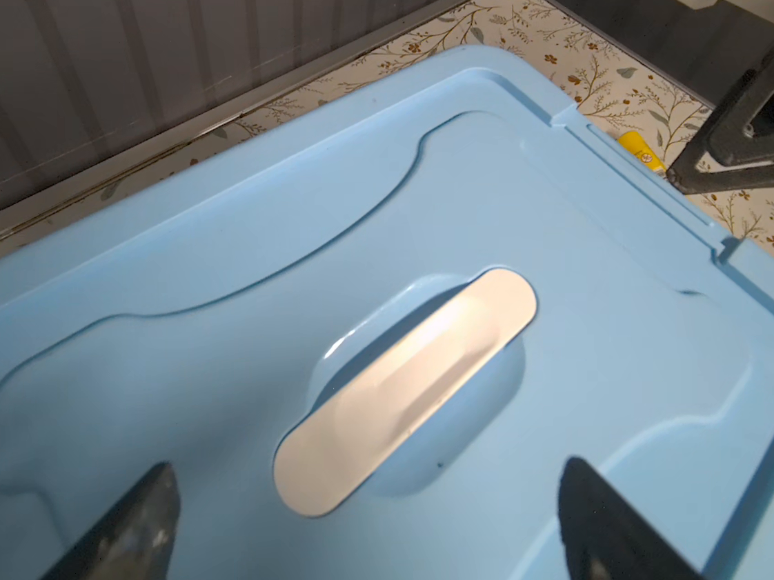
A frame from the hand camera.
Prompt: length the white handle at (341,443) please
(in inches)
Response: 4.5

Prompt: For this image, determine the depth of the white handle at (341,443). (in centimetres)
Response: 14.6

